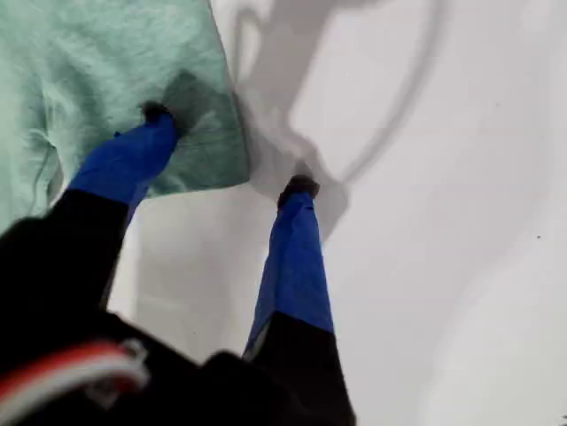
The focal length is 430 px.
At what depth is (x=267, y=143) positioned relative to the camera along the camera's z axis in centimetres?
19.6

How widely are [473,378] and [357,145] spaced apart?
0.447 feet

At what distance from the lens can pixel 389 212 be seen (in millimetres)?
195

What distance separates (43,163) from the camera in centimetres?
22.6

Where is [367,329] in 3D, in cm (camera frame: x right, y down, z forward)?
(4.4, 6.0, 22.4)

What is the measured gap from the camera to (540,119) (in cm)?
17.0

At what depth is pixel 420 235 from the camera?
19.7 cm

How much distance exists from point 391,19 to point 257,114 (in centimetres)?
6.6

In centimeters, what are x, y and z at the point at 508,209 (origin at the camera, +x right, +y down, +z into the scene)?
(9.6, -0.1, 18.5)

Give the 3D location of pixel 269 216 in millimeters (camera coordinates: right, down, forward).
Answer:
(-5, 1, 209)

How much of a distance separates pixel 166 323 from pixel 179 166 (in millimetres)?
98

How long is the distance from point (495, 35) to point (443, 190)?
6.2cm

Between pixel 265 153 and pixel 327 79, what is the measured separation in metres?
0.04

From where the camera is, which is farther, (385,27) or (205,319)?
(205,319)

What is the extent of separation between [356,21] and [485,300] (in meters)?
0.14

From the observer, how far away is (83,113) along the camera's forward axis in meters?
0.21

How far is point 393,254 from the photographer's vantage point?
0.20 metres

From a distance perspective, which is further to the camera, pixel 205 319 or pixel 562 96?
pixel 205 319

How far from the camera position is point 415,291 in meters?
0.21

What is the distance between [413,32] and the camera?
16.7 centimetres
